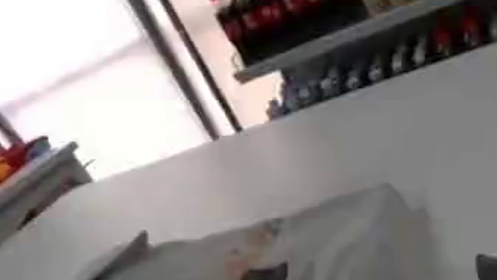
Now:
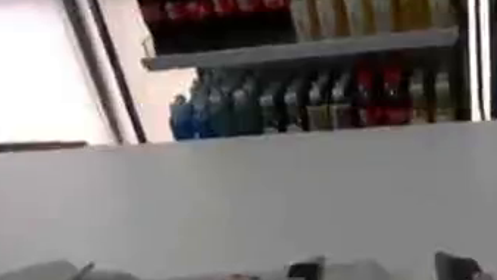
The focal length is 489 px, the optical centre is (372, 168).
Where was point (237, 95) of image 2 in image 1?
[324, 85]
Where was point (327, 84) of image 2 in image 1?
[407, 53]
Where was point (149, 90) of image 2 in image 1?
[245, 102]
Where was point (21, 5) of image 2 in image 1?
[126, 58]
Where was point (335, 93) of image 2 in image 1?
[417, 58]
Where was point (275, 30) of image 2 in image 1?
[347, 12]
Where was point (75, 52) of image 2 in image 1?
[176, 88]
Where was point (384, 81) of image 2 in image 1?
[463, 34]
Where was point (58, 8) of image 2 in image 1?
[153, 50]
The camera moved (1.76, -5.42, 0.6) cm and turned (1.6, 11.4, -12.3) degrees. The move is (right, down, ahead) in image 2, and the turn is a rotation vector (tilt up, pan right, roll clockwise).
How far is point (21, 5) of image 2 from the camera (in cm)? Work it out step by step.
Match in image 1: (126, 58)
Lens distortion: too large to triangulate
Depth by eye ≈ 206.7 cm
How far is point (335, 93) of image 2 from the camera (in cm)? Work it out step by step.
Match in image 1: (417, 58)
Lens distortion: small
With the camera's turn undone = (417, 58) rotated by (-1.6, -11.4, 12.3) degrees = (341, 74)
Shift in y = 74 - 93 = -19 px
Pixels from centre = 74 - 168 = -94 px
Depth = (focal length × move down - pixels from centre × move ahead) / shift = (489 × (-5.42) - (-94) × 0.6) / (-19) = (-2650.38 - (-56.4)) / (-19) = -2593.98 / (-19) = 136.5 cm
